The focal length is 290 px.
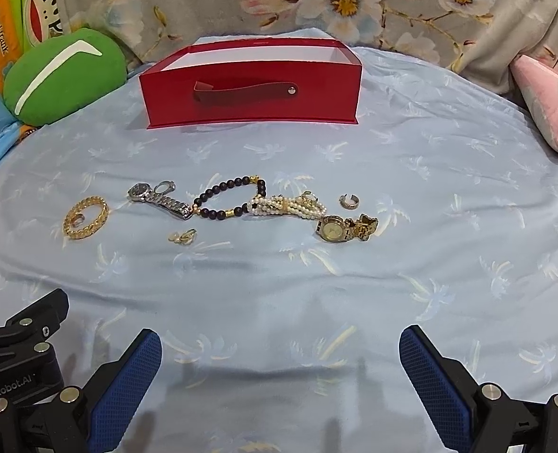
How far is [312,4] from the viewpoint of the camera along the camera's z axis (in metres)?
0.57

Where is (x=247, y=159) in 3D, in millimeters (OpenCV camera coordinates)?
(-37, -78, 334)

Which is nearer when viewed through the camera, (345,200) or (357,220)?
(357,220)

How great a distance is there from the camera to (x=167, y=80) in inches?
14.39

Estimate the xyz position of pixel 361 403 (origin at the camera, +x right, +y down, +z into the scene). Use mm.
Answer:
(49, 102, 144)

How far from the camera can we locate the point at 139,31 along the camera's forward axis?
0.61 m

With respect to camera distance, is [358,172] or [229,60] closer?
[358,172]

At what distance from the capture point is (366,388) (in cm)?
15.1

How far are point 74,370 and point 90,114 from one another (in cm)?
57.8

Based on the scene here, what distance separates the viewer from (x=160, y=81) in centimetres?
36.6

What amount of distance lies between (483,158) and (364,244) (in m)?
0.30

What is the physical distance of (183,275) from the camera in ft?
0.70

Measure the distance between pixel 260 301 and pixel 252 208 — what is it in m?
0.09

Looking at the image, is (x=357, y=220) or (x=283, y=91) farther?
(x=283, y=91)

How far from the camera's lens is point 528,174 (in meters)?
0.34

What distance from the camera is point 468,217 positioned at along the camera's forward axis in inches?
10.27

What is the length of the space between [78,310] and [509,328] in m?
0.35

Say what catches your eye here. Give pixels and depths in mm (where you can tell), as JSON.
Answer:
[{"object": "open red box", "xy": [249, 88], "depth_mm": 357}, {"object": "gold watch", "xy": [344, 228], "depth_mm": 239}, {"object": "dark bead bracelet", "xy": [230, 198]}, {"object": "silver watch", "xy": [159, 199], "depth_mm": 277}, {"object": "small ring", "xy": [347, 204]}, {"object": "pearl bracelet", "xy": [289, 206]}]
